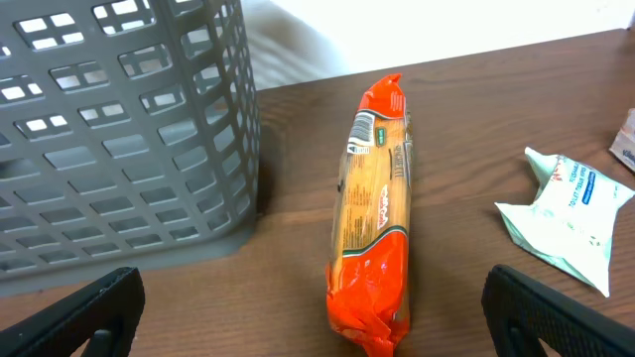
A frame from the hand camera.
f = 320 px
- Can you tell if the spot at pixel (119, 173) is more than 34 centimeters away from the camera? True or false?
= false
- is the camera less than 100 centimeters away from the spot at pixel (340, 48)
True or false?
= true
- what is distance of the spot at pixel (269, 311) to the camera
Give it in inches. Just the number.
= 9.9
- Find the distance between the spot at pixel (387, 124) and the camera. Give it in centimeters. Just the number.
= 34.9
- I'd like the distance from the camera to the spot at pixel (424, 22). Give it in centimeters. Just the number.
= 53.7
